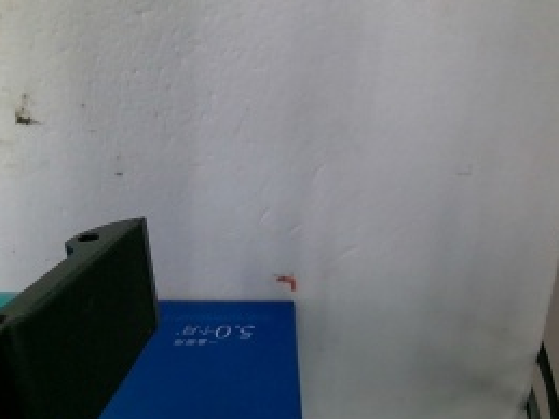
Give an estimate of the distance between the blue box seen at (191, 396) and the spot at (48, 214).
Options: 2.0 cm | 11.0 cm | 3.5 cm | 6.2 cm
11.0 cm
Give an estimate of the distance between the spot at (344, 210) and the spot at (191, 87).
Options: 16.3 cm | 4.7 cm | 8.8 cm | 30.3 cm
8.8 cm
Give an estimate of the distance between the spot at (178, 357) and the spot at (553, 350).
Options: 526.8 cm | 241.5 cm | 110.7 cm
110.7 cm
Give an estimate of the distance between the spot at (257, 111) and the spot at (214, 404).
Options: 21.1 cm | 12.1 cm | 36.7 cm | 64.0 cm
12.1 cm
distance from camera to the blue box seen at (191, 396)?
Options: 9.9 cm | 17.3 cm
17.3 cm
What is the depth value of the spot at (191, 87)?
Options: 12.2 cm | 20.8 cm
20.8 cm
